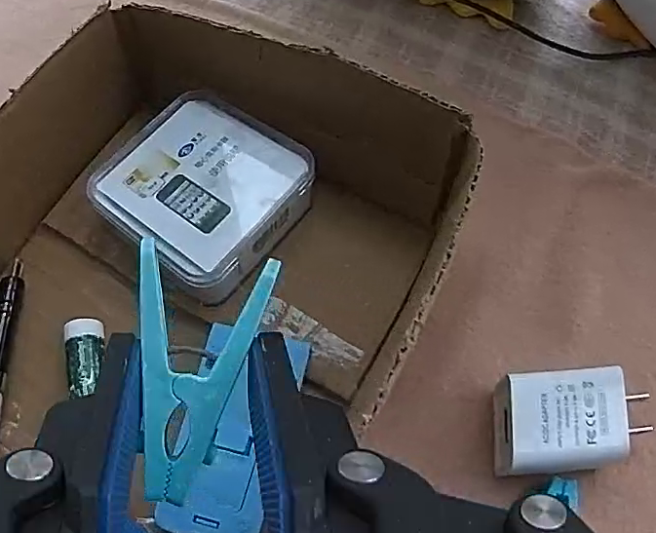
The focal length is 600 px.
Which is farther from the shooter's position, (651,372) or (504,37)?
(504,37)

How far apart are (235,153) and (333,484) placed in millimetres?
173

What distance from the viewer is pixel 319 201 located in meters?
0.25

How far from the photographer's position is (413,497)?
78 mm

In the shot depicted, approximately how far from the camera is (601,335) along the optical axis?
23.4 centimetres

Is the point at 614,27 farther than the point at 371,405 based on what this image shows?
Yes

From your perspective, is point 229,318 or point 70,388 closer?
point 70,388

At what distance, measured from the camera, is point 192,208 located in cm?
22.0

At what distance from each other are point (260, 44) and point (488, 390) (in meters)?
0.16

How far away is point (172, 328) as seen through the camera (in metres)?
0.23

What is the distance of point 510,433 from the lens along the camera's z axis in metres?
0.20

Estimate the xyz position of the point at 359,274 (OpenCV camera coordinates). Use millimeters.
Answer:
(12, 3, 239)

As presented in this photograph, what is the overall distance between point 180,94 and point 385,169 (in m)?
0.10

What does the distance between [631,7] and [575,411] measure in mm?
231

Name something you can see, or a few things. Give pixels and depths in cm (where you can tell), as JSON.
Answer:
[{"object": "cardboard box", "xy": [426, 222]}, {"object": "blue phone stand", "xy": [226, 480], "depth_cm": 19.6}, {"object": "white charger plug", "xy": [562, 422], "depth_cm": 19.7}]

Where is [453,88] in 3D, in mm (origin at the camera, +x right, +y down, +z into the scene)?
(67, -88, 295)

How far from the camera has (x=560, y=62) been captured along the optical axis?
0.31m

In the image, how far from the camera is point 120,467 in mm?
82
